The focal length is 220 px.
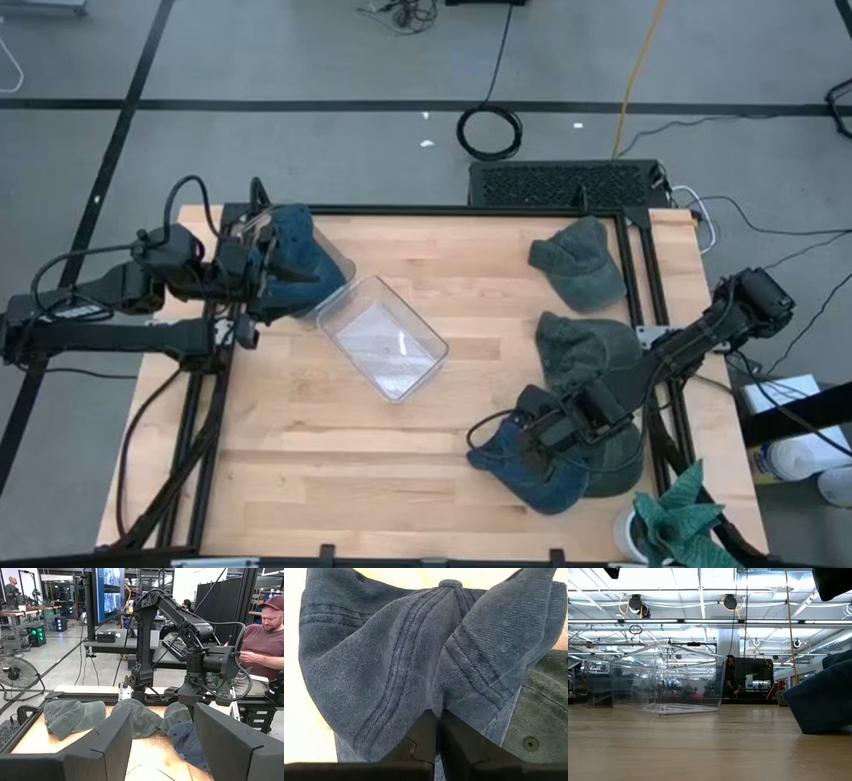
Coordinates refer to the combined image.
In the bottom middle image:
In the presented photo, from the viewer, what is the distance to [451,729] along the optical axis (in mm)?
81

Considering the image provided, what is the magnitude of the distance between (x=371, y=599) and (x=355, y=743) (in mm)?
103

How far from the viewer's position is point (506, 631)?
98 mm

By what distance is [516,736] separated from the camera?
140 millimetres

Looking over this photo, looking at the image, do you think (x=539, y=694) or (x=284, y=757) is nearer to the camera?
(x=539, y=694)

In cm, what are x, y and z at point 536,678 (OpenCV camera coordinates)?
(6.8, 0.2, 13.8)

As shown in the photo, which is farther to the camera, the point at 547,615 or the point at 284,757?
the point at 284,757

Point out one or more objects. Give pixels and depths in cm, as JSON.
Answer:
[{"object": "green hat", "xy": [554, 713], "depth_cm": 13.5}]

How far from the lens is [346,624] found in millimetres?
147

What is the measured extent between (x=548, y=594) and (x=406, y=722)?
0.291 feet

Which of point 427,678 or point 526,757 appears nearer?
point 427,678

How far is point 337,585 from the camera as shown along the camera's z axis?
152mm

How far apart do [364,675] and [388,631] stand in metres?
0.028

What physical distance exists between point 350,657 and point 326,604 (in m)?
0.048

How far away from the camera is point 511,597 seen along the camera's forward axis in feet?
0.328

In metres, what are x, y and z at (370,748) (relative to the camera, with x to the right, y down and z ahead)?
(-0.031, 0.041, 0.118)

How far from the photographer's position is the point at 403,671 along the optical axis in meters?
0.116

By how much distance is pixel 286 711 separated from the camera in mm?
220
